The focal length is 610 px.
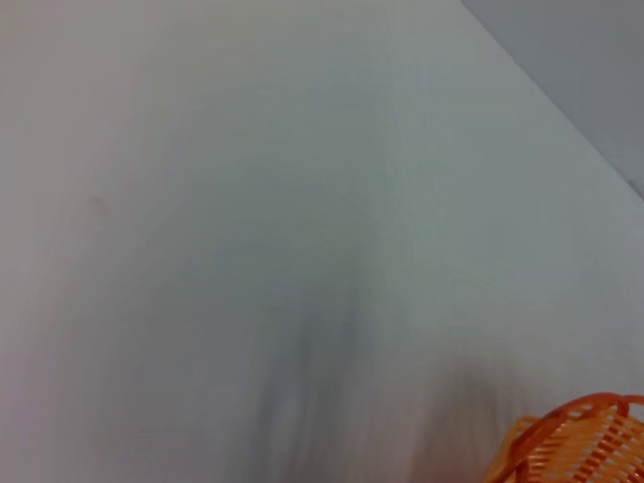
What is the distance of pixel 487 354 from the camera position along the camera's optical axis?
267 mm

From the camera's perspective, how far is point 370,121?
9.96 inches

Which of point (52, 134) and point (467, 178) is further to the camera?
point (467, 178)

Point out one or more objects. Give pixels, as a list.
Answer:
- basket [578,443]

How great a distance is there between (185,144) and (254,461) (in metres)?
0.091

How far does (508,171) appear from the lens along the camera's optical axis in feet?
1.109

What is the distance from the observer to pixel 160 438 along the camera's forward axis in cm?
14.7

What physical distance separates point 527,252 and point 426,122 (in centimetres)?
9.5

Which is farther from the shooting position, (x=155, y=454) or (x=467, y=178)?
(x=467, y=178)

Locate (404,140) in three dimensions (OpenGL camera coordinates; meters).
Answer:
(0.039, 0.046, -0.268)

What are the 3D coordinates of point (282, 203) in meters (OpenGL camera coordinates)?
(-0.011, 0.013, -0.201)

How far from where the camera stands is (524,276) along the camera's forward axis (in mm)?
315

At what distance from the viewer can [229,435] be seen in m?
0.161

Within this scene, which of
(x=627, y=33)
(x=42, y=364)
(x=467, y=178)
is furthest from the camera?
(x=627, y=33)

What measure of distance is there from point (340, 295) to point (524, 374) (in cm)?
12.5

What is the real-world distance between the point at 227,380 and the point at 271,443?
2.2cm

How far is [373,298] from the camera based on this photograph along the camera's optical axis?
22.1cm

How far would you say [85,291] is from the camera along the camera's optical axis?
14.4 cm
